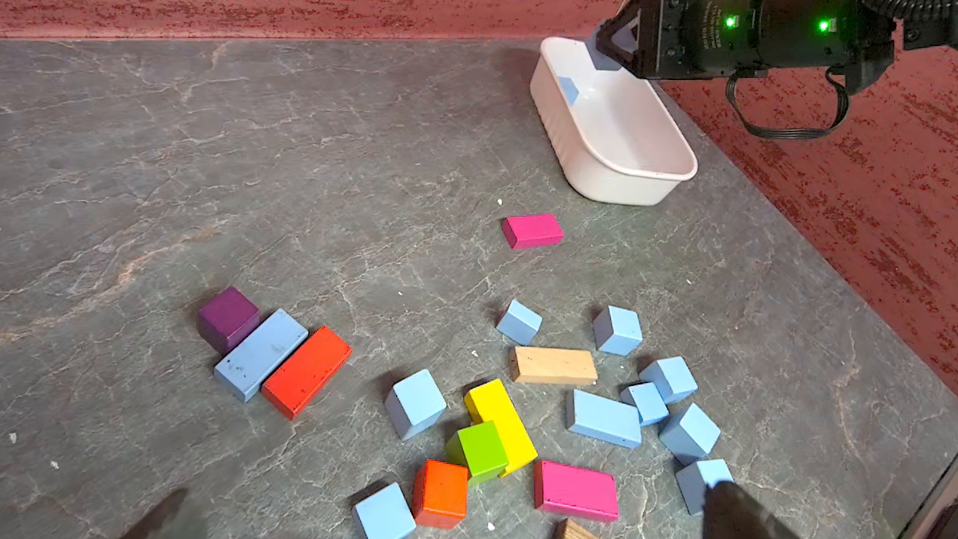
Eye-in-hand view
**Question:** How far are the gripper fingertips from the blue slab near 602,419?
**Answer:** around 0.355 meters

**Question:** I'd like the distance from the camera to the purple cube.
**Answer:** around 0.350 meters

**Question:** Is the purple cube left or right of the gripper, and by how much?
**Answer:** left by 0.153 meters

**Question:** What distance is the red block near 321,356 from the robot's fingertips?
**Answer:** around 0.294 meters

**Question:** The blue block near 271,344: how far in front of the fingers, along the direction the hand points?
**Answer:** around 0.225 meters

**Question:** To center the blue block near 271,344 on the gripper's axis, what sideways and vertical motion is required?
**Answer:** left by 0.130 meters and down by 0.149 meters

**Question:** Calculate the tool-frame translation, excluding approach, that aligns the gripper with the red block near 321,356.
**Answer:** left by 0.096 meters and down by 0.160 meters

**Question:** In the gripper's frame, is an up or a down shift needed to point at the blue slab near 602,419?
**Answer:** down

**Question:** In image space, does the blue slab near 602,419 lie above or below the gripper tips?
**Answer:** above

